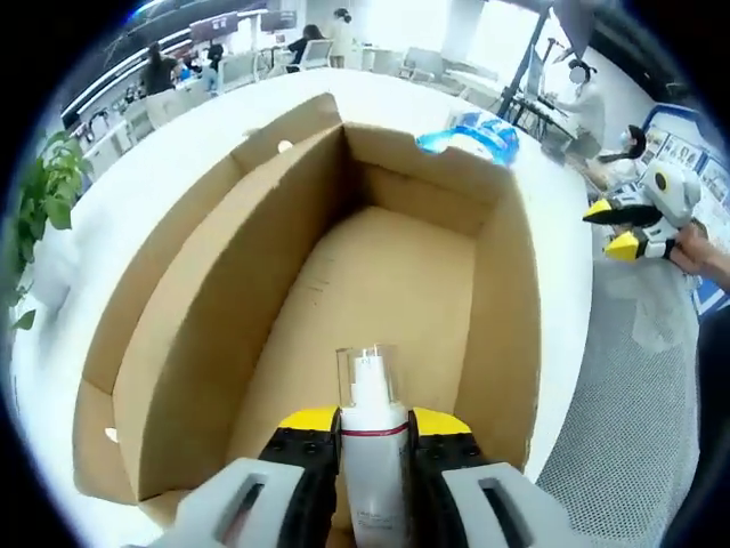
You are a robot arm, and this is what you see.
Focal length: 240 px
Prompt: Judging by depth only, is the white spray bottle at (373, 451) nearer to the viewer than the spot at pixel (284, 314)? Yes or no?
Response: yes

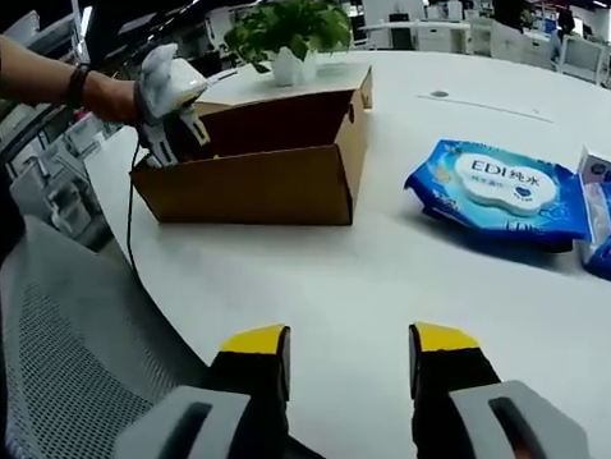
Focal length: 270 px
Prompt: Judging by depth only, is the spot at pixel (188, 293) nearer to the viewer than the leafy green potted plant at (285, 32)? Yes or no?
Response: yes

